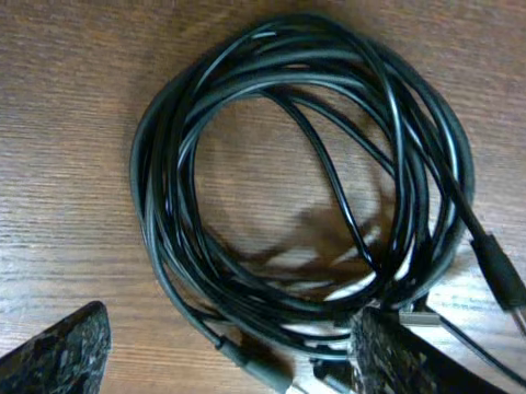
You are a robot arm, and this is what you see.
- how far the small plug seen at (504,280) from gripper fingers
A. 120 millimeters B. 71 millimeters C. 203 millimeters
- B. 71 millimeters
